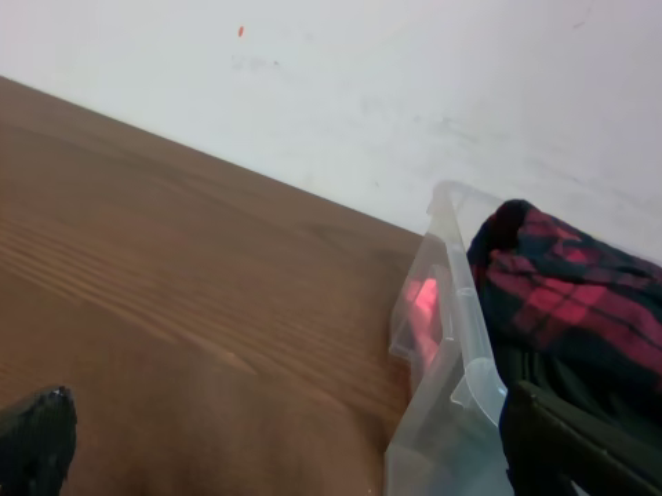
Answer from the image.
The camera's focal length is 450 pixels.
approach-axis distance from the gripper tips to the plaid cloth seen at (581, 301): 0.148 m
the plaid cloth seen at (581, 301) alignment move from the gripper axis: right 0.176 m, down 0.069 m
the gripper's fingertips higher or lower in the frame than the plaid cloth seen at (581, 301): lower
